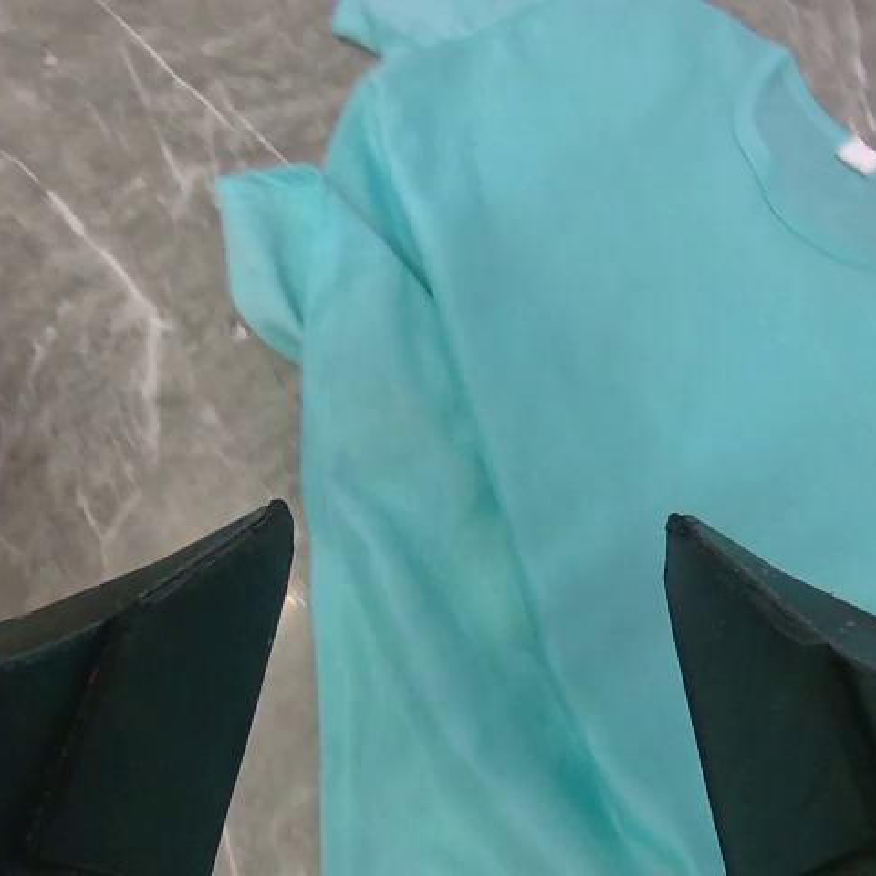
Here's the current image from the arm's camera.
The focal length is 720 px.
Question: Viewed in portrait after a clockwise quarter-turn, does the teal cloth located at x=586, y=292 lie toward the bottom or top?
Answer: bottom

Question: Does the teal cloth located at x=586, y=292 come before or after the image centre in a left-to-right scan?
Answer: after

